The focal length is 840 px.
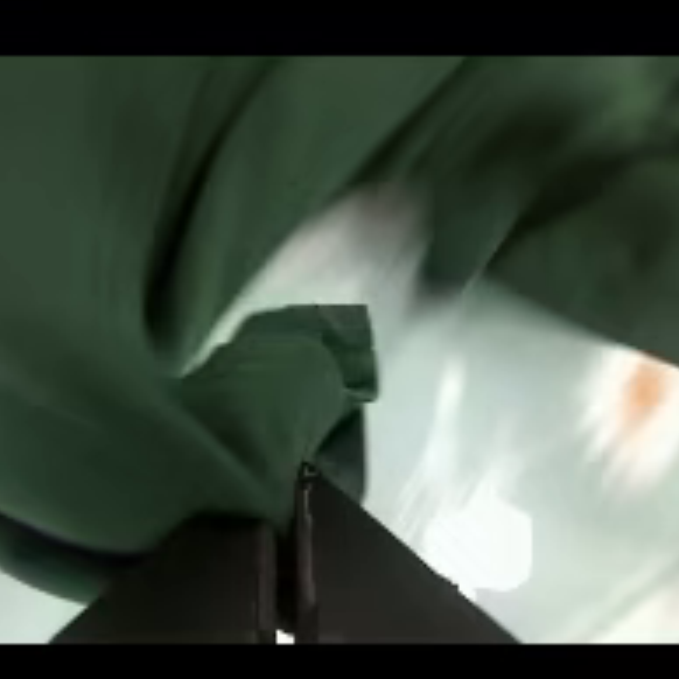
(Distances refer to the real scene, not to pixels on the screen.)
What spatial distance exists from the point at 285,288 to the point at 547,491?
22.4 centimetres

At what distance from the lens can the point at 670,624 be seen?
588mm

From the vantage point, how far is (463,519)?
1.532 ft

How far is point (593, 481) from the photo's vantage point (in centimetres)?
53.3

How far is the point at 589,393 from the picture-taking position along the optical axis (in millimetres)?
525

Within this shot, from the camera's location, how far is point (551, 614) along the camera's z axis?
0.51 m

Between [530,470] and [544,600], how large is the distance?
0.08m

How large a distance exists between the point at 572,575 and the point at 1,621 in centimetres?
34.8

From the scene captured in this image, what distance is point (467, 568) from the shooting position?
1.538 ft

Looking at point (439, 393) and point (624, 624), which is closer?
point (439, 393)

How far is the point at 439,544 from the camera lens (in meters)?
0.46

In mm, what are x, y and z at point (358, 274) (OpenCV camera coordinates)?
(9, -31, 409)

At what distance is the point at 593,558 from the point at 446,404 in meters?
0.17

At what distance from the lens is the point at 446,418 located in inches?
17.92

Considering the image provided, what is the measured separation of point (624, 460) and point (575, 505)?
5.3 centimetres

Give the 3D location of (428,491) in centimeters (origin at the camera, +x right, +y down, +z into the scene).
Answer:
(4.8, 8.1, 45.0)

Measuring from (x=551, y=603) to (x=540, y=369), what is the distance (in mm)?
145

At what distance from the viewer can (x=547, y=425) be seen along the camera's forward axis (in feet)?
1.65

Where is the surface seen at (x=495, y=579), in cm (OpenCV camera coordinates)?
(8.9, 13.8, 48.3)
